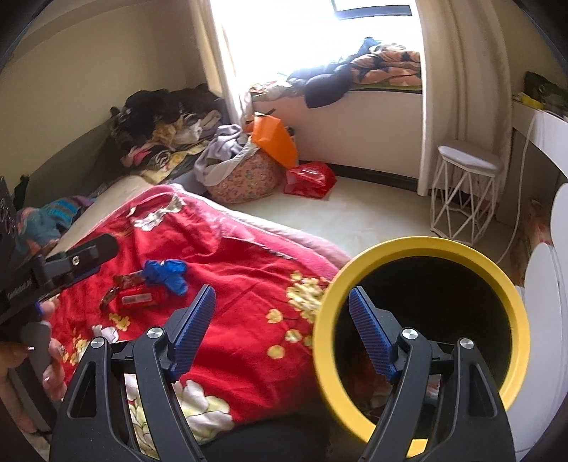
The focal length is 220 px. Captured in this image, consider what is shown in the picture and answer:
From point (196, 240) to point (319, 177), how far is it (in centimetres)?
118.5

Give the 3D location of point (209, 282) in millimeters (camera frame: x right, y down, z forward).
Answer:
(-105, 70, 294)

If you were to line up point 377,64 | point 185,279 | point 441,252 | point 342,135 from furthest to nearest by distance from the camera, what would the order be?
point 342,135
point 377,64
point 185,279
point 441,252

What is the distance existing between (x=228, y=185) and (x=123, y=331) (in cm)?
131.1

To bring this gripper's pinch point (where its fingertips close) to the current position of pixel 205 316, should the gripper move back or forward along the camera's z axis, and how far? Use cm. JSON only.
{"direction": "back", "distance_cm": 3.1}

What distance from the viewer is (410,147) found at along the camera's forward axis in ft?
3.56

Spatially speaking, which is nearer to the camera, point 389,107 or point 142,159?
point 389,107

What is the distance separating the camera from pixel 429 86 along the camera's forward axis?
63.5cm

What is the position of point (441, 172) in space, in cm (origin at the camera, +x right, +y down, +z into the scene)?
(77.1, -29.3, 82.6)

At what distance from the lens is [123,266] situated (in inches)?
13.98

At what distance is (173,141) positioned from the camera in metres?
1.49

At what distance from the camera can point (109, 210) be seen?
2.824 feet

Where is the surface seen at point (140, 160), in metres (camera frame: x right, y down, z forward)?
(-1.132, -0.579, 1.399)

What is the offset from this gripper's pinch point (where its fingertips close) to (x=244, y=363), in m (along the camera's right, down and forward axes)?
(-0.042, 0.100, 0.068)

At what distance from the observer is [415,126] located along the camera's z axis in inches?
38.51

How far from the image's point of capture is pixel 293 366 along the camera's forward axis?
0.662 feet

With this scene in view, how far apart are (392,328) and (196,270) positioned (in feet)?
0.98

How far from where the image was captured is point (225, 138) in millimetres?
1373

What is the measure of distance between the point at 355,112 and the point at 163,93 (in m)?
1.45

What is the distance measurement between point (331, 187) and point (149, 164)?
4.638 ft

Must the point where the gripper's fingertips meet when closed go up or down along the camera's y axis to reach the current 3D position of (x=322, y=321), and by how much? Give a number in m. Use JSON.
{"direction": "down", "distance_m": 0.050}

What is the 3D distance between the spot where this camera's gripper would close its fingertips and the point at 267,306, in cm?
13.6

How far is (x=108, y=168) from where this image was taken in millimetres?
1523

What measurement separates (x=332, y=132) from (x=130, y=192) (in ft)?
4.39

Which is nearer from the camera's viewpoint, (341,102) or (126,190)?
(126,190)

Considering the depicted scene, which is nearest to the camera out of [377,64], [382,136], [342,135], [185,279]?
[185,279]

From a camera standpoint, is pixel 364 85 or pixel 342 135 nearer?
pixel 364 85
